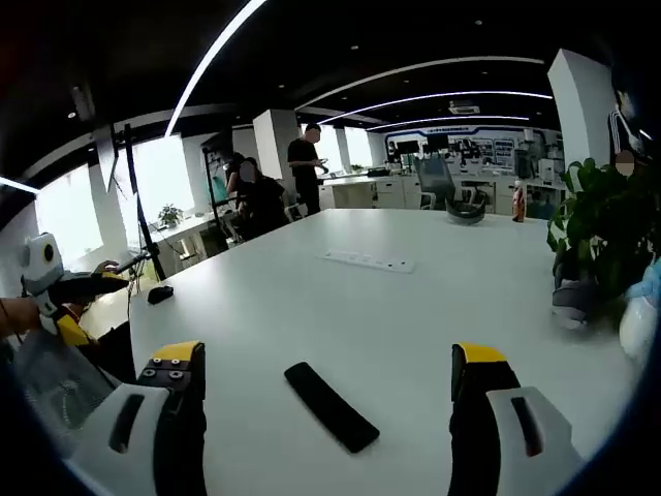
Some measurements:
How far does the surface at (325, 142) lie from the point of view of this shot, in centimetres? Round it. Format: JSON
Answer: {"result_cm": 524}
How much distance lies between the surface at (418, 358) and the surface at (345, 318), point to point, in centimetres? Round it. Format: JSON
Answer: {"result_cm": 15}
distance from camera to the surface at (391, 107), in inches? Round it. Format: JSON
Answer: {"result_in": 182}
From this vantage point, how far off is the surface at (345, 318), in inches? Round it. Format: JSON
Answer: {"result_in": 14}
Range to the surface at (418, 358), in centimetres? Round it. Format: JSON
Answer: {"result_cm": 25}
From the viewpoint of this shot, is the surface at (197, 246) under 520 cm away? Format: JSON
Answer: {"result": true}
